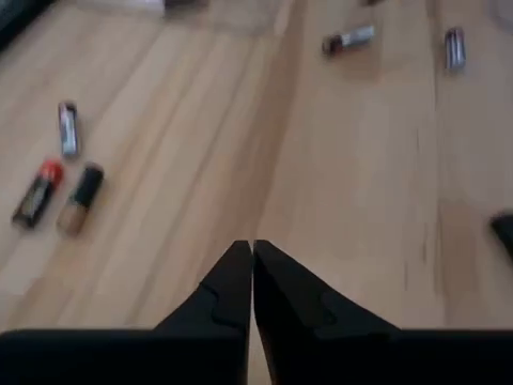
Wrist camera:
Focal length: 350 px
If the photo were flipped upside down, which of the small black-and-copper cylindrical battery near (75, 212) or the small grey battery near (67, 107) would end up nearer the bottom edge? the small grey battery
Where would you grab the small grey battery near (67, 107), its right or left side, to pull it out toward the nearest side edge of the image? left
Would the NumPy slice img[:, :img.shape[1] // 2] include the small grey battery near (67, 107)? yes
